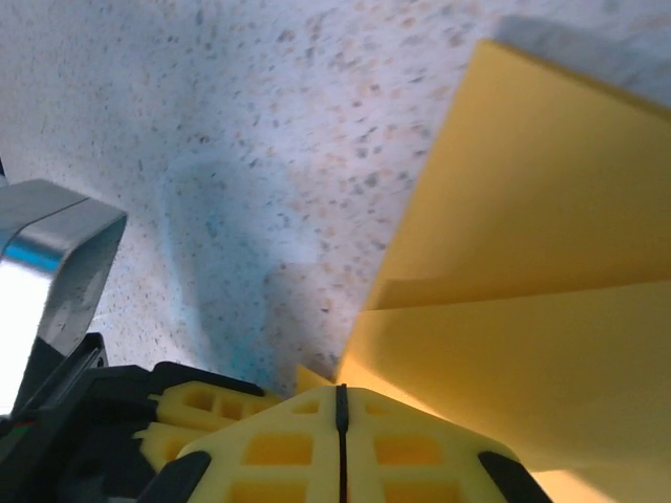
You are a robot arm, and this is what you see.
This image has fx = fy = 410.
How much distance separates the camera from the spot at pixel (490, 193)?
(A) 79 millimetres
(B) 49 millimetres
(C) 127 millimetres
(A)
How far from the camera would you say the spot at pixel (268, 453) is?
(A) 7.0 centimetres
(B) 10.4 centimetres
(A)
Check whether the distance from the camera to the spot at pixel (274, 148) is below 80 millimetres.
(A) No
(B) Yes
(A)
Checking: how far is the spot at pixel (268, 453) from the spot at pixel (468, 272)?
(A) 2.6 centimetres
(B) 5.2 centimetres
(B)
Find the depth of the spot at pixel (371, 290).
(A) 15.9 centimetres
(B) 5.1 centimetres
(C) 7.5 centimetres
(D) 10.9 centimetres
(D)
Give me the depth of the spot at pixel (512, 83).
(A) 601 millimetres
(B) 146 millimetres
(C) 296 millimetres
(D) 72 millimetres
(D)
